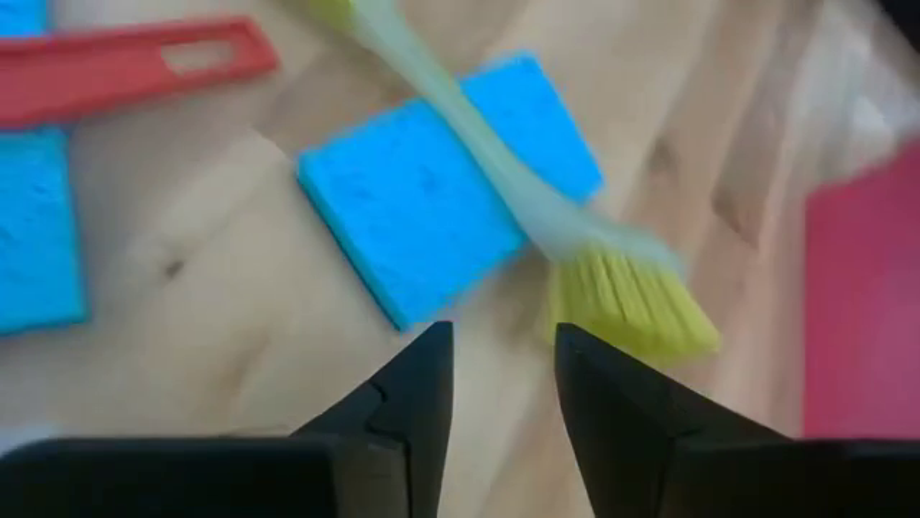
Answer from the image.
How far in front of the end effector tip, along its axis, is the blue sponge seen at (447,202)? About 77 mm
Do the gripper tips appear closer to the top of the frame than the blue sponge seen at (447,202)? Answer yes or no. No
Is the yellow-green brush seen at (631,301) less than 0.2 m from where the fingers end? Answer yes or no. Yes
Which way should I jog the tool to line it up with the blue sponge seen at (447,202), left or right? Left
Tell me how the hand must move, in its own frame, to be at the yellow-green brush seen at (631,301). Right: 56 mm, down: 22 mm and forward: 67 mm
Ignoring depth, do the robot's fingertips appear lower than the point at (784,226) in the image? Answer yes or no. Yes
